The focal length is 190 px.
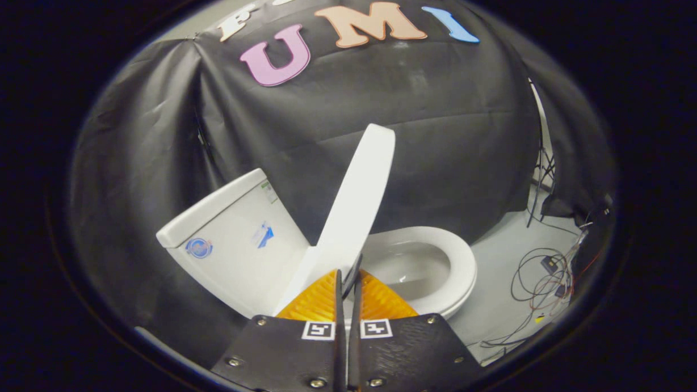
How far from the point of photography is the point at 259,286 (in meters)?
0.33

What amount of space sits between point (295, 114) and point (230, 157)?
0.34 meters

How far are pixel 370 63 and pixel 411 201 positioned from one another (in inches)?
25.05

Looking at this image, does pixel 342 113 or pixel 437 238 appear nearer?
pixel 437 238

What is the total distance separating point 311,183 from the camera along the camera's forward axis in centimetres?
75.2

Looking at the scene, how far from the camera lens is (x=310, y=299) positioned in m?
0.09

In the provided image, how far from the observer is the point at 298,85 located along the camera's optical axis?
1.929ft

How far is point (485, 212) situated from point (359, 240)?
2.647ft

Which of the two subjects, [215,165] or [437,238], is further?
[215,165]

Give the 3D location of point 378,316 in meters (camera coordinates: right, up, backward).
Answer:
(0.016, -0.071, -0.076)

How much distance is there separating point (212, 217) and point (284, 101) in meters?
0.59

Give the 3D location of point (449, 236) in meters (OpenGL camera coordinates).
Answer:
(0.242, -0.111, -0.391)

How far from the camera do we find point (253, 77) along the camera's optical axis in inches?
22.89

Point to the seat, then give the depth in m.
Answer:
(453, 256), 0.349 m

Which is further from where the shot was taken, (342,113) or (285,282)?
(342,113)

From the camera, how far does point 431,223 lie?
73.3cm

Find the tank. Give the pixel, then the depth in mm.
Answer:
(229, 233), 316 mm

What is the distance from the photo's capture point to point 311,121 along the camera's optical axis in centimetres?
64.4

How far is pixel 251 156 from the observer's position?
71.4 centimetres

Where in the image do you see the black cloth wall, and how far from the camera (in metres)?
(445, 138), 0.580 metres
